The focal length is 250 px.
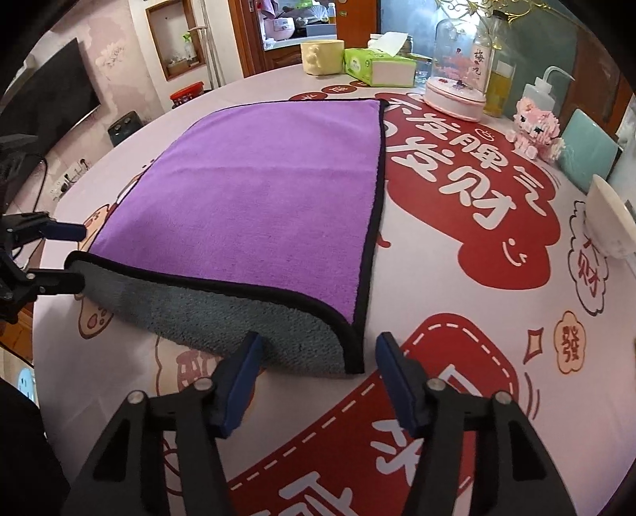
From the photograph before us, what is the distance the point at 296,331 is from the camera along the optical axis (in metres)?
0.12

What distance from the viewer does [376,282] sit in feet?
0.48

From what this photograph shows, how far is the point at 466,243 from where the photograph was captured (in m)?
0.16

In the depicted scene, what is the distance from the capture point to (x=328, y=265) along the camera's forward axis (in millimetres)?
150

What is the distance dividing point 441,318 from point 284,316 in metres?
0.09

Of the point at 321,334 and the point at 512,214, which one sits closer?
the point at 321,334

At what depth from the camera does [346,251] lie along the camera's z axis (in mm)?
155

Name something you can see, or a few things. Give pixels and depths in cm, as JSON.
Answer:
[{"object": "printed tablecloth", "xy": [457, 278], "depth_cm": 14.4}]

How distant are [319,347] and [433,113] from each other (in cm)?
36.4

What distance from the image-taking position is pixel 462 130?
252 mm

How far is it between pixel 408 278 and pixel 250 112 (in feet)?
1.03

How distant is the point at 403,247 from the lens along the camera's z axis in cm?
15.9

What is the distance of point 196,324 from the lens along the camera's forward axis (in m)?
0.13

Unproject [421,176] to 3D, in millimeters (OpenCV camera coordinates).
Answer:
(93, -88, 196)

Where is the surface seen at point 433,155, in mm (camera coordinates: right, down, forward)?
(120, -124, 215)

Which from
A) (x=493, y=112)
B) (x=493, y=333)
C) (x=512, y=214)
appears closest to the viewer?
(x=493, y=333)

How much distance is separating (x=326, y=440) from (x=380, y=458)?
30 mm

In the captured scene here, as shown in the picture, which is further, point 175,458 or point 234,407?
point 175,458
